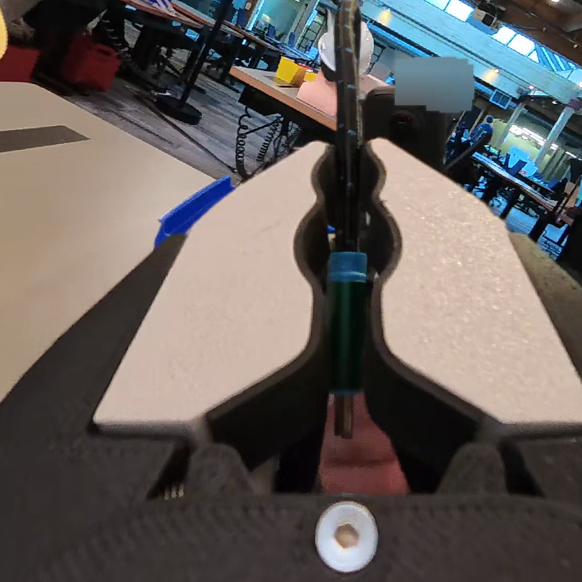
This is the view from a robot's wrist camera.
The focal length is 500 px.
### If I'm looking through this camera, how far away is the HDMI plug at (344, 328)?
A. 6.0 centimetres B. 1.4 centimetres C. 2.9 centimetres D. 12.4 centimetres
D

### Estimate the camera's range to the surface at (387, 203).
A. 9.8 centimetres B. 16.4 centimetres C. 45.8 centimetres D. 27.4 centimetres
A

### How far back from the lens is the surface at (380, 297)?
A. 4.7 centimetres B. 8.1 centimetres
B

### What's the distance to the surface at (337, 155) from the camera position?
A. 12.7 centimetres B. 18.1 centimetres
A

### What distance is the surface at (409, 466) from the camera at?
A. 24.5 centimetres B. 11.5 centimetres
A

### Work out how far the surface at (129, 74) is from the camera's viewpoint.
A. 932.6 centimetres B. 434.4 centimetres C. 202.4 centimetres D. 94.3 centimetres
B

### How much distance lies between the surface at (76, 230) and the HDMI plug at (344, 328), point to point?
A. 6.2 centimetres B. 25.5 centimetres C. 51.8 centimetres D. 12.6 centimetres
C

